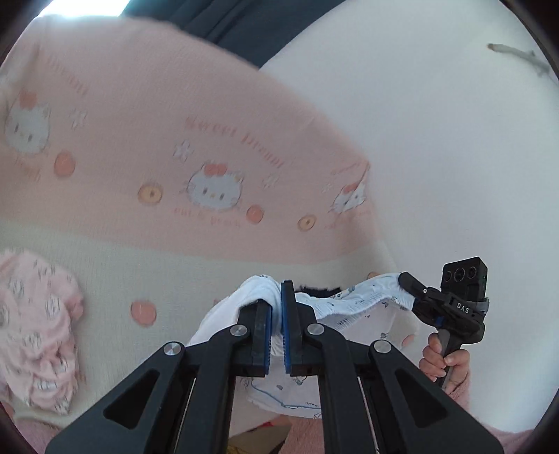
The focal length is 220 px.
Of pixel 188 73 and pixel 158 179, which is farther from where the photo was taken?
pixel 158 179

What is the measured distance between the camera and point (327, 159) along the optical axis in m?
0.770

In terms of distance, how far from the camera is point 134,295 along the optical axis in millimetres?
344

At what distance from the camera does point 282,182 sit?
754 millimetres

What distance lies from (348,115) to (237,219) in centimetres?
58.1

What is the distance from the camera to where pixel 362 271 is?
2.419ft

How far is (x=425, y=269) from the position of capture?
0.656 m

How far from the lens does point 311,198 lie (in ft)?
2.755

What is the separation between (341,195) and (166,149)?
66.8 centimetres

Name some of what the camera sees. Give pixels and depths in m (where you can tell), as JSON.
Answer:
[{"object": "crumpled pink printed garment", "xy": [34, 331]}, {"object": "blanket", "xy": [104, 244], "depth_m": 0.350}]

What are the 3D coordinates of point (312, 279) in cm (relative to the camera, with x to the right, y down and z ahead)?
(12.9, 16.5, 73.1)

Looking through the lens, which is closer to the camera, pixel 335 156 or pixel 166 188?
pixel 166 188

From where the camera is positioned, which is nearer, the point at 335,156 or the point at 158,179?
the point at 158,179

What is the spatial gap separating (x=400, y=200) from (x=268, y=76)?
2.166 ft

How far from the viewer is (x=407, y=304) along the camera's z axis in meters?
0.206

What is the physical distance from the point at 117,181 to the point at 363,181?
2.939 feet

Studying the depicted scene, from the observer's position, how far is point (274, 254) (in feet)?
2.319

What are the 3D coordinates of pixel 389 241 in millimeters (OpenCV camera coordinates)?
(442, 36, 750)
